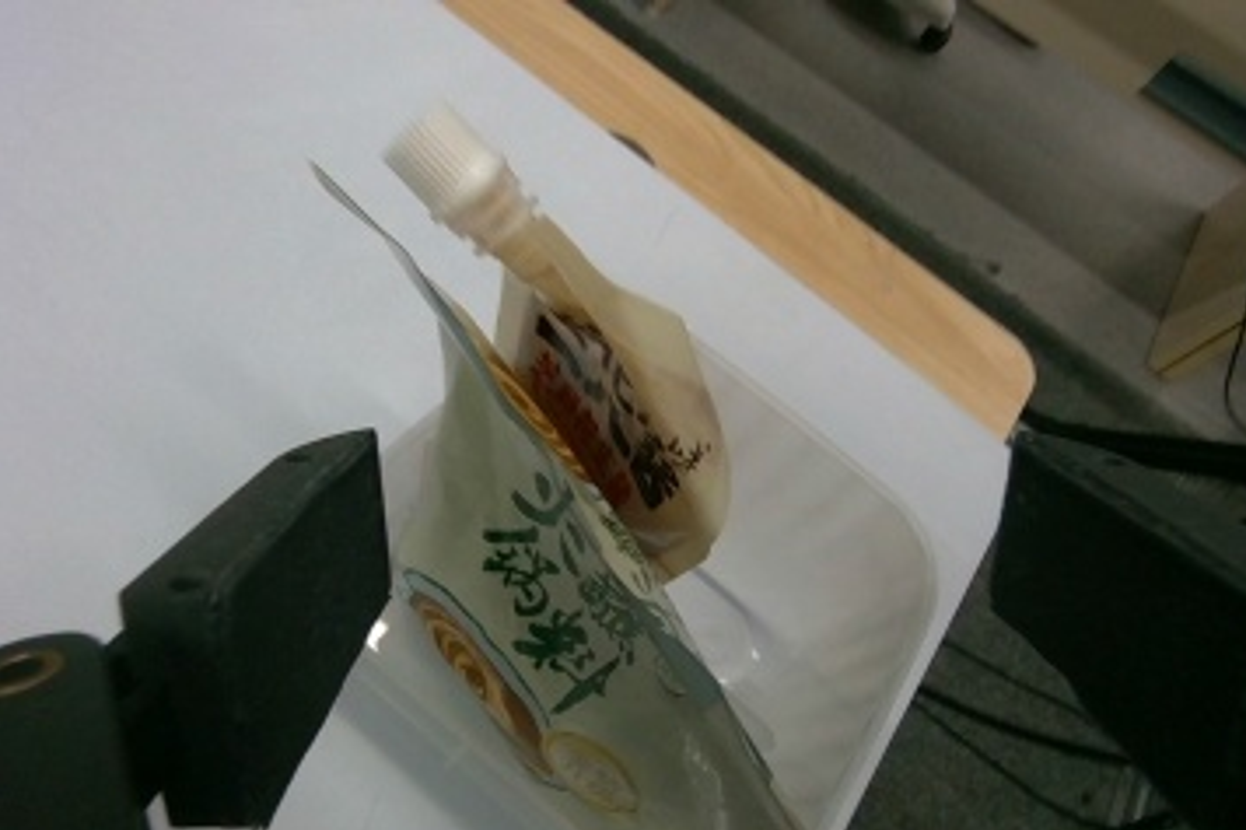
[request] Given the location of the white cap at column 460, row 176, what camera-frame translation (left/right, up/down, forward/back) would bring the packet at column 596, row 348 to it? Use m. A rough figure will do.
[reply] left: 0.03 m, up: 0.03 m and back: 0.00 m
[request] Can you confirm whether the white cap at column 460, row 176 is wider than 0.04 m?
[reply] no
